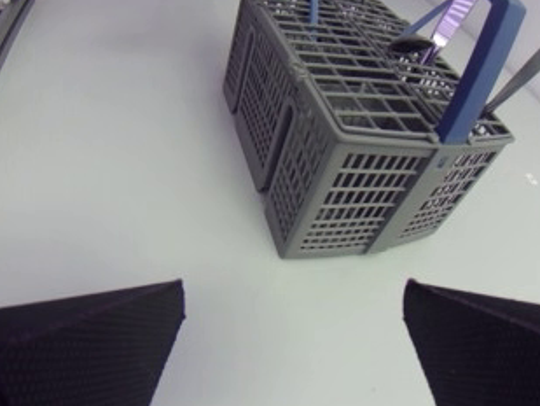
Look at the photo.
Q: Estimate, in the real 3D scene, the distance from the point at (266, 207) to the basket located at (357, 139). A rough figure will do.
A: Approximately 12cm.
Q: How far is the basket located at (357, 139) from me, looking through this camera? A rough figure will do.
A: Approximately 19cm.
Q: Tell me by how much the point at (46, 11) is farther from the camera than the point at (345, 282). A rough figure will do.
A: Approximately 16cm.
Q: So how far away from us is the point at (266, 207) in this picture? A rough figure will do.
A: Approximately 29cm.
